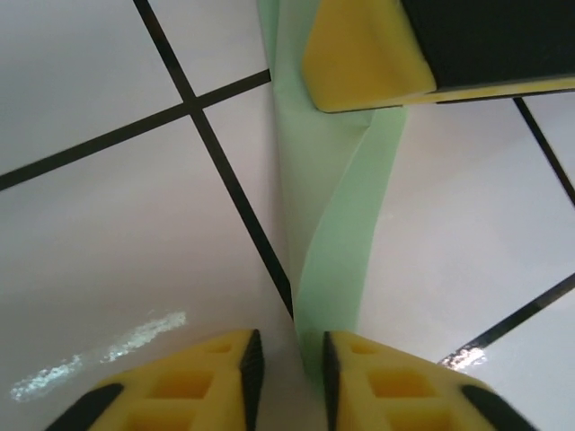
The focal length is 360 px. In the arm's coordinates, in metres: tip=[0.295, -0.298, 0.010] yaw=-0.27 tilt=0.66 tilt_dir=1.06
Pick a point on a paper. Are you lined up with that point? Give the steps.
Paper: pixel (334, 224)
Going straight down, the gripper lands at: (289, 344)
Gap right in the image ~ 0.014 m
Gap up in the image ~ 0.033 m
Image right, in the arm's axes = (cos(yaw), sin(yaw)) = (cos(-0.27), sin(-0.27)) = (0.964, -0.267)
Image up, in the arm's axes = (-sin(yaw), cos(yaw)) = (0.267, 0.964)
Move = gap right * image right + gap up * image up = 0.014 * (0.964, -0.267) + 0.033 * (0.267, 0.964) = (0.022, 0.028) m
Goal = tip + move = (0.295, -0.298) + (0.022, 0.028) = (0.317, -0.270) m
Length of the move = sqrt(0.022**2 + 0.028**2) = 0.036 m
Lined up (within 0.02 m)? 0.036 >= 0.02, so no
